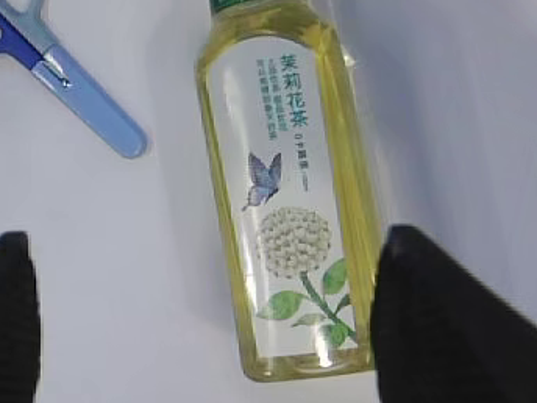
For the bottle to end up at the blue scissors, does it shift right or left?
left

To land on the bottle, should the blue scissors move up or down on screen?
down

Would 30 centimetres of travel straight ahead put the fingertips further forward than the bottle? Reply YES or NO.
YES

